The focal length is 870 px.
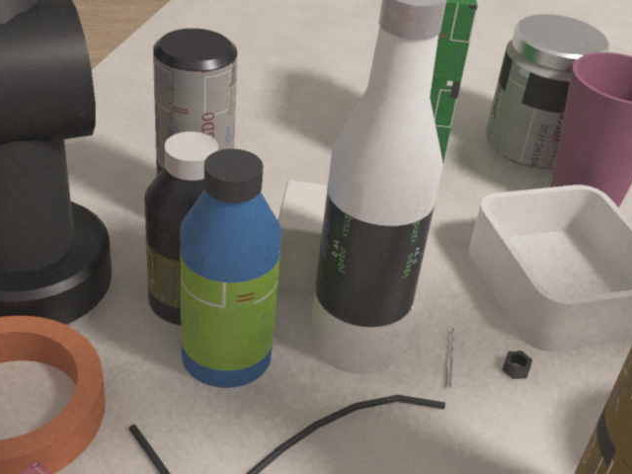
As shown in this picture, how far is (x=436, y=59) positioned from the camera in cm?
62.3

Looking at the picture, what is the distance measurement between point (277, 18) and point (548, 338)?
49.2cm

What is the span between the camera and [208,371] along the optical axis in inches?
19.90

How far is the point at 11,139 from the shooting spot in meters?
0.464

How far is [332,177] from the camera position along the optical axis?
465mm

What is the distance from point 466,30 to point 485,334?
21.2cm

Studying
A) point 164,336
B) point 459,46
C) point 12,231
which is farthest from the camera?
point 459,46

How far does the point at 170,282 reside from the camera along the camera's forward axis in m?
0.528

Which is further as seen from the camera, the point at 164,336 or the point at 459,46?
the point at 459,46

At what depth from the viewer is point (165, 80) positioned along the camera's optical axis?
54.8cm

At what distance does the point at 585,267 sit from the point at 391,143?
0.837 feet

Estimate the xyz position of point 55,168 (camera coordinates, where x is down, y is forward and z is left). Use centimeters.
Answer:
(-3.9, 49.9, 14.7)

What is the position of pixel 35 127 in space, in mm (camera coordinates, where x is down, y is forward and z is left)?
(-57, 461, 146)

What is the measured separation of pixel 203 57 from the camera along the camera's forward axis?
1.778 ft

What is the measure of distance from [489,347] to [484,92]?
339 mm

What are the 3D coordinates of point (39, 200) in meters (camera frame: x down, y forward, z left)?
(-0.020, 0.499, 0.156)

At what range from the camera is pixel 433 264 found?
0.617m

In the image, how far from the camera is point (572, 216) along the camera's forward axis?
2.128 ft

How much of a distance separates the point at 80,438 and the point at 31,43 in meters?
0.204

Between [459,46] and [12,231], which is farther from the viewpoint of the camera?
[459,46]

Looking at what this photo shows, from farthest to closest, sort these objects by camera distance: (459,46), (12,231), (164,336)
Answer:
(459,46)
(164,336)
(12,231)

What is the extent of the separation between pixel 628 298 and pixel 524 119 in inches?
8.06
